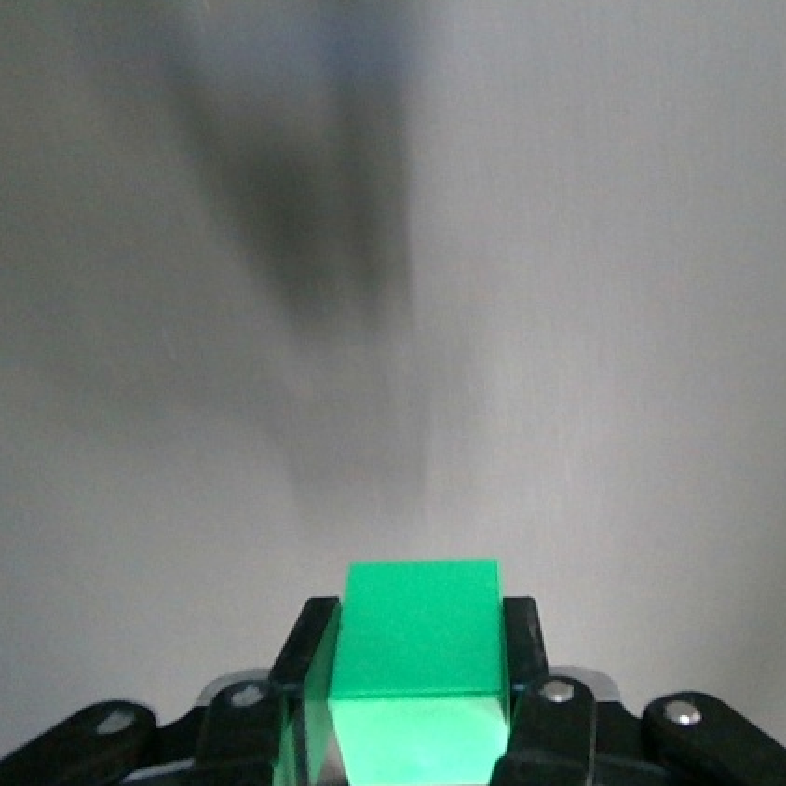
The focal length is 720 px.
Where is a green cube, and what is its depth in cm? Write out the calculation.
Pixel: (418, 691)
Endpoints: (416, 563), (420, 785)
Size in pixels = √((420 - 416)² + (785 - 563)²) = 222 px
Real size ≈ 4.5 cm
Depth = focal length · real size / size in pixels = 720 · 4.5 / 222 = 14.6 cm
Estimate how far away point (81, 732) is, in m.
0.107
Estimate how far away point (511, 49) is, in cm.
16.8
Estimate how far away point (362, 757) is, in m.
0.144
